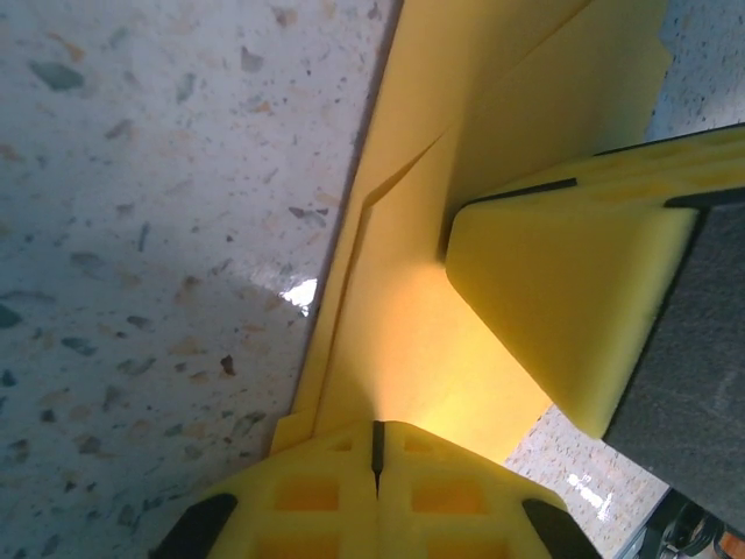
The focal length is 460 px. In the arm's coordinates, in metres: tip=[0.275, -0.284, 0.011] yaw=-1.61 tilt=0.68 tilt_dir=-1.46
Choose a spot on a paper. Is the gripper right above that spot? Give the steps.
Paper: at (402, 338)
Going straight down, the gripper lands at: (371, 439)
Error right in the image ~ 0.008 m
Error up in the image ~ 0.021 m
Image right, in the arm's axes = (cos(yaw), sin(yaw)) = (cos(-1.61), sin(-1.61)) = (-0.039, -0.999)
Image up, in the arm's axes = (-sin(yaw), cos(yaw)) = (0.999, -0.039)
Move = error right * image right + error up * image up = 0.008 * (-0.039, -0.999) + 0.021 * (0.999, -0.039) = (0.021, -0.009) m
Target = tip + move = (0.275, -0.284) + (0.021, -0.009) = (0.296, -0.293) m
Distance to move = sqrt(0.021**2 + (-0.009)**2) = 0.023 m
Lined up (within 0.02 m)? 0.023 >= 0.02, so no
